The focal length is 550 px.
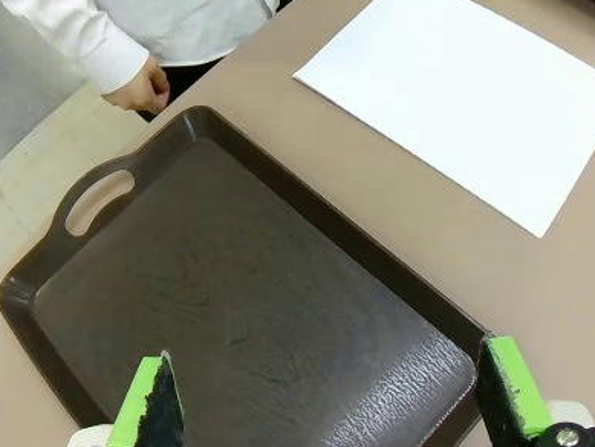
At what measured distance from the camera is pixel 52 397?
0.46 meters

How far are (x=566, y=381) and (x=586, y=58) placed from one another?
349mm

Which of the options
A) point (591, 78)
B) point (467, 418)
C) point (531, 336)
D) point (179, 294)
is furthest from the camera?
point (591, 78)

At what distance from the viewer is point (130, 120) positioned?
1586 mm

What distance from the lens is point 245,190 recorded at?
1.686 ft

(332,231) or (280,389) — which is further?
(332,231)

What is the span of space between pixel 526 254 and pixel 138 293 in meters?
0.35

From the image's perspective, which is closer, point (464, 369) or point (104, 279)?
point (464, 369)

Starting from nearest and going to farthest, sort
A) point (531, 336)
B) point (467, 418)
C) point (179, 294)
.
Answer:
point (467, 418) → point (531, 336) → point (179, 294)

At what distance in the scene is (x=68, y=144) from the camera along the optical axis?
62.06 inches

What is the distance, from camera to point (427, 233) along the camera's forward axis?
0.48 meters

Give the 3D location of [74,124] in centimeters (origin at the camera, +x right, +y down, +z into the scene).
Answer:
(-69.2, -29.8, 160.6)

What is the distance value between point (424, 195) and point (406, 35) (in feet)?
0.63

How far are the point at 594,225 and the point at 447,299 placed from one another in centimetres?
16.9

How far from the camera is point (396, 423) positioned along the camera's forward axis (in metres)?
0.42

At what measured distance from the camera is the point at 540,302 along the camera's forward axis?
0.45 meters

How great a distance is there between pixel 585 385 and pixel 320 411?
225 millimetres

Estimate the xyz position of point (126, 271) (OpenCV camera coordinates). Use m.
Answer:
(-0.158, 0.046, 0.495)

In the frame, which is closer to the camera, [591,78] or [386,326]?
[386,326]

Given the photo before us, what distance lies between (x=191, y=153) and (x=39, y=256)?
0.18 m

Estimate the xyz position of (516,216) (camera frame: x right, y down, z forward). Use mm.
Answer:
(199, -4, 481)

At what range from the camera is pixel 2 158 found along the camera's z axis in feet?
5.20

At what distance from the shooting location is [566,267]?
457 mm
